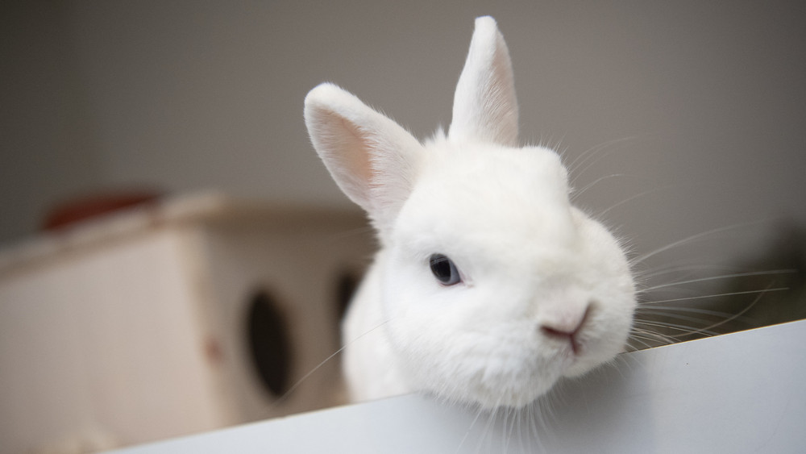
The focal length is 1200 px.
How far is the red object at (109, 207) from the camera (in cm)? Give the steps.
Edge pixels: (40, 225), (158, 191)
Physical span ≈ 9.6 cm
Span in pixels = √((158 - 40)² + (225 - 191)²) = 123 px
Distance = focal length × physical span / span in pixels = 1200 × 9.6 / 123 = 93.7 cm
